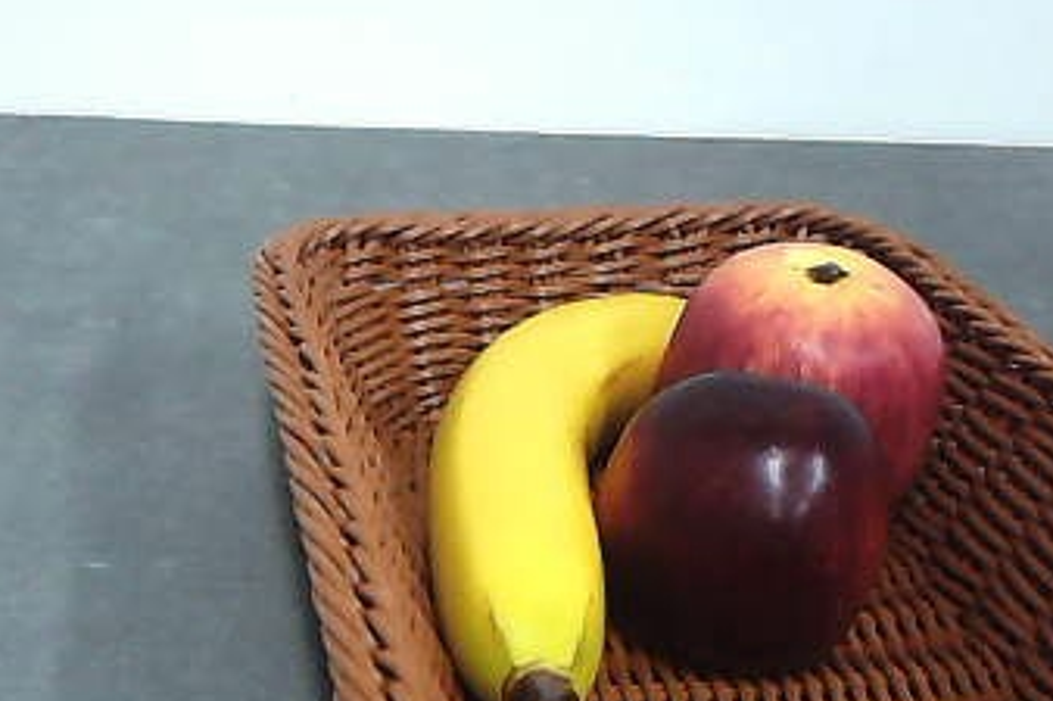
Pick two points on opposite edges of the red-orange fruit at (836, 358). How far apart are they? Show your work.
Real span ≈ 6.8 cm
Endpoints: (695, 286), (936, 410)
Span in the image = √((936 − 695)² + (410 − 286)²) = 271 px
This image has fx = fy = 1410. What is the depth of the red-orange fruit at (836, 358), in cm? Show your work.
Depth = focal length × real span / span in the image = 1410 × 6.8 / 271 = 35.4 cm
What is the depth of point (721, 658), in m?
0.33
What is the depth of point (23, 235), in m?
0.60
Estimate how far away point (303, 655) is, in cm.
35.5
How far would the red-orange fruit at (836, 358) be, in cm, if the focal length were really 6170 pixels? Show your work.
Depth = focal length × real span / span in the image = 6170 × 6.8 / 271 = 154.8 cm
